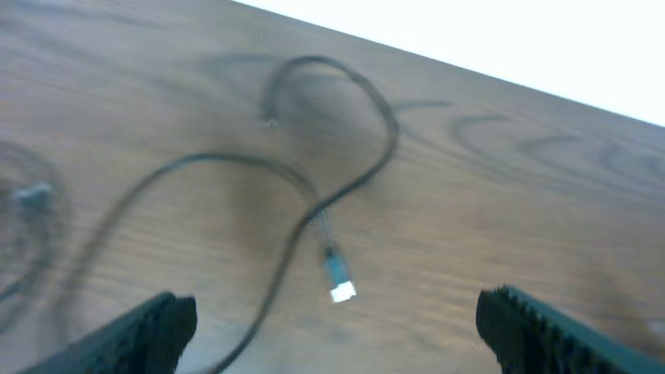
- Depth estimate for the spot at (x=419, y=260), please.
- Roughly 346 millimeters.
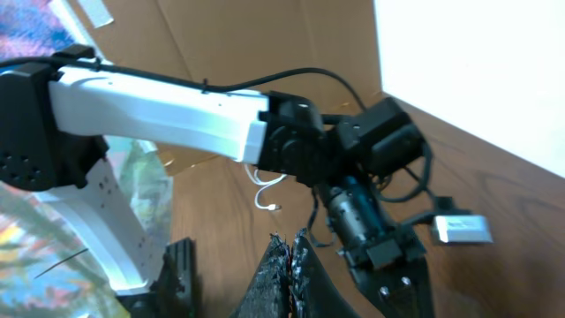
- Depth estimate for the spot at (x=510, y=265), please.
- Roughly 439 millimeters.
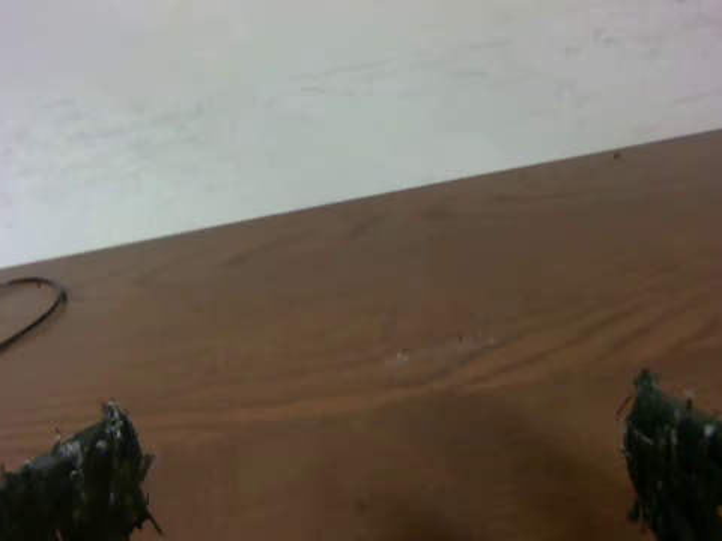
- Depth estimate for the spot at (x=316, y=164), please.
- Roughly 581 millimeters.
